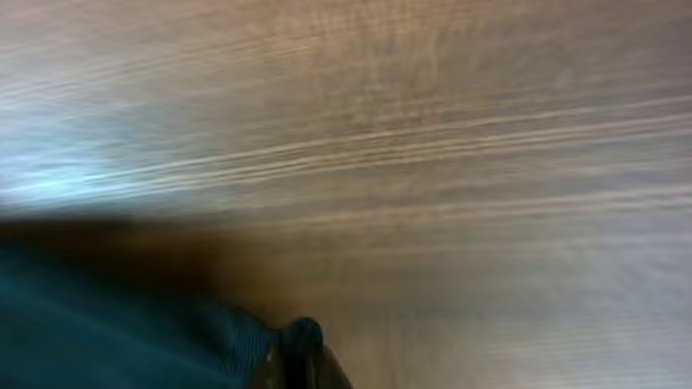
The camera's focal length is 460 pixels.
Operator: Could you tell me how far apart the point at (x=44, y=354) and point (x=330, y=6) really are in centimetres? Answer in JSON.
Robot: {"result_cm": 17.6}
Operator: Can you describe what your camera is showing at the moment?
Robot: A motion-blurred close view of a brown, streaky surface with a shiny patch at the left, and a dark teal item at the lower left next to a dark tip at the bottom edge.
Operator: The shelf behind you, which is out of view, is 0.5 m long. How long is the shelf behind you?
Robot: The shelf behind me is 0.5 m long.
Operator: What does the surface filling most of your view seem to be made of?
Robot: Wood or wood-look laminate
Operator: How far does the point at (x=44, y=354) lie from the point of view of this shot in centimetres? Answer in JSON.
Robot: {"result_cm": 17.3}
